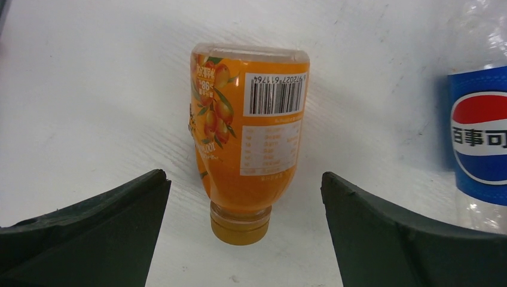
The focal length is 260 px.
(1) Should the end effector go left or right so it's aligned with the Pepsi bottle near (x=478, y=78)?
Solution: right
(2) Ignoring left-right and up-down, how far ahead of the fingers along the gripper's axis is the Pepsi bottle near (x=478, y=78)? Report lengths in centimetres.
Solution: 3.6
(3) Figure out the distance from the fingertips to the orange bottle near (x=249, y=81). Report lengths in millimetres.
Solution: 59
